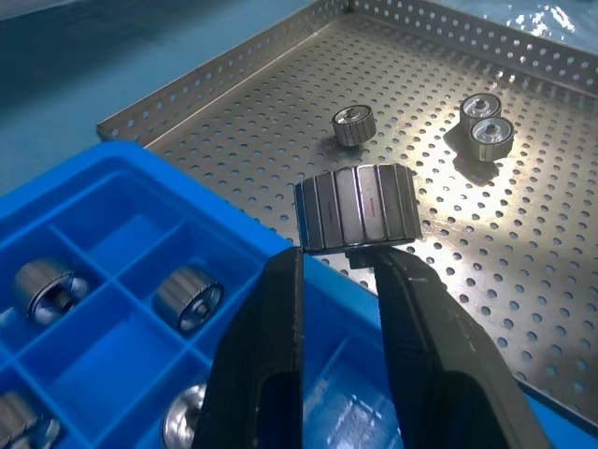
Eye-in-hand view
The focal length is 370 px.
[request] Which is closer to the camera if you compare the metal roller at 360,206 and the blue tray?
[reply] The metal roller.
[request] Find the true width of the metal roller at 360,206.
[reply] 0.8 inches.
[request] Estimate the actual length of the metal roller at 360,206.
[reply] 1.3 inches.
